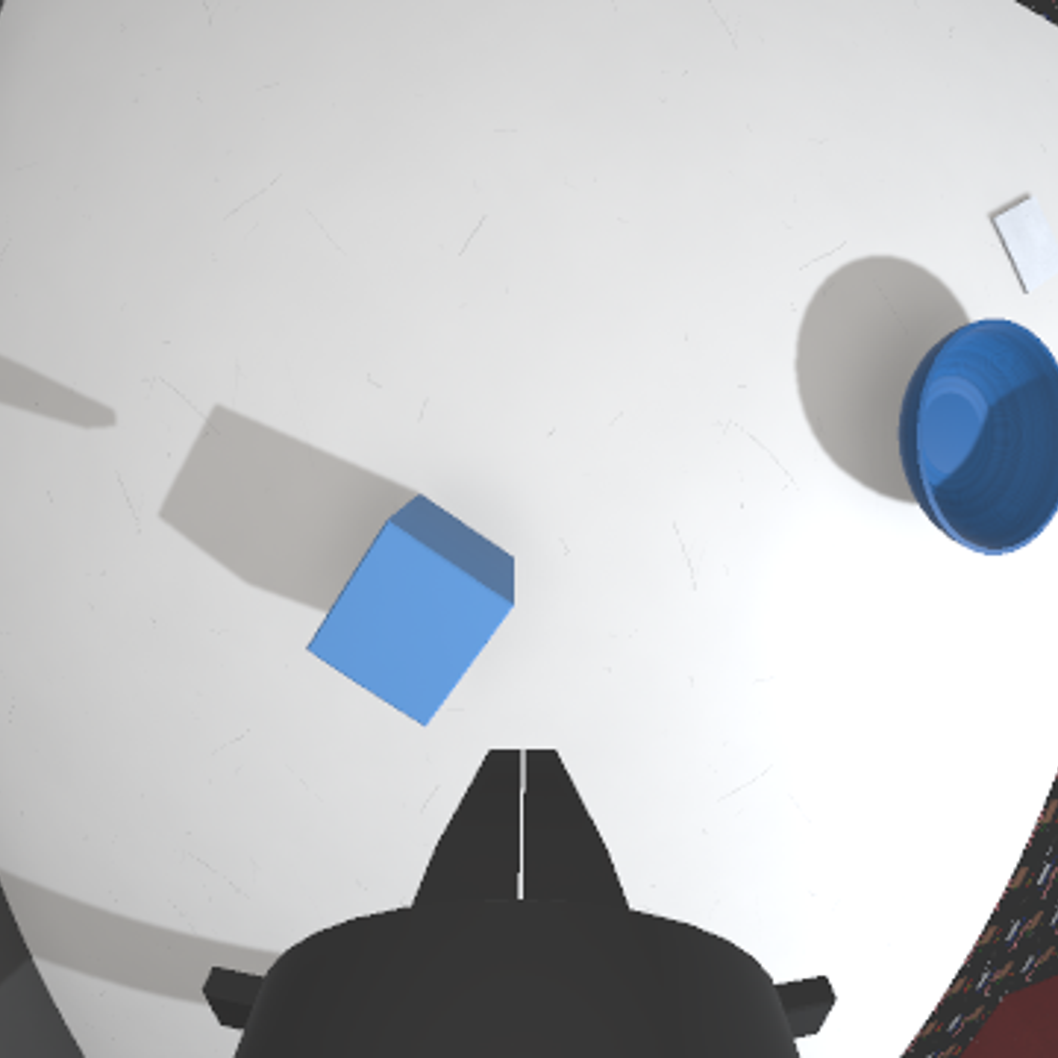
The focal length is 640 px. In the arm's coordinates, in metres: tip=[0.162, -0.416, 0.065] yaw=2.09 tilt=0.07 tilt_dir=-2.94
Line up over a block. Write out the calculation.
Block: at (418, 609)
Spot straight below the gripper: (518, 591)
Offset right in the picture ≈ -0.034 m
Offset up in the picture ≈ 0.015 m (measured in the arm's xy plane; from this camera angle, the point appears below the landing spot)
Picture right, in the arm's axes = (cos(yaw), sin(yaw)) = (cos(2.09), sin(2.09)) = (-0.496, 0.868)
Picture up, in the arm's axes = (-sin(yaw), cos(yaw)) = (-0.868, -0.496)
Move = offset right × picture right + offset up × picture up = -0.034 × (-0.496, 0.868) + 0.015 × (-0.868, -0.496) = (0.004, -0.037) m
Target = tip + move = (0.162, -0.416) + (0.004, -0.037) = (0.166, -0.453) m
Distance to move = √(0.004² + (-0.037)²) = 0.037 m
Lined up already (within 0.02 m)? 0.037 ≥ 0.02, so no
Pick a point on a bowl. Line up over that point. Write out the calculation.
Bowl: at (988, 436)
Spot straight below the gripper: (518, 591)
Offset right in the picture ≈ 0.252 m
Offset up in the picture ≈ 0.084 m
Picture right, in the arm's axes = (cos(yaw), sin(yaw)) = (cos(2.09), sin(2.09)) = (-0.496, 0.868)
Picture up, in the arm's axes = (-sin(yaw), cos(yaw)) = (-0.868, -0.496)
Move = offset right × picture right + offset up × picture up = 0.252 × (-0.496, 0.868) + 0.084 × (-0.868, -0.496) = (-0.198, 0.177) m
Target = tip + move = (0.162, -0.416) + (-0.198, 0.177) = (-0.036, -0.239) m
Distance to move = √((-0.198)² + 0.177²) = 0.266 m
Lined up already (within 0.02 m)? 0.266 ≥ 0.02, so no
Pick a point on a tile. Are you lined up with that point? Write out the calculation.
Tile: at (1030, 245)
Spot straight below the gripper: (518, 591)
Offset right in the picture ≈ 0.291 m
Offset up in the picture ≈ 0.200 m
Picture right, in the arm's axes = (cos(yaw), sin(yaw)) = (cos(2.09), sin(2.09)) = (-0.496, 0.868)
Picture up, in the arm's axes = (-sin(yaw), cos(yaw)) = (-0.868, -0.496)
Move = offset right × picture right + offset up × picture up = 0.291 × (-0.496, 0.868) + 0.200 × (-0.868, -0.496) = (-0.318, 0.153) m
Target = tip + move = (0.162, -0.416) + (-0.318, 0.153) = (-0.156, -0.263) m
Distance to move = √((-0.318)² + 0.153²) = 0.353 m
Lined up (within 0.02 m)? 0.353 ≥ 0.02, so no
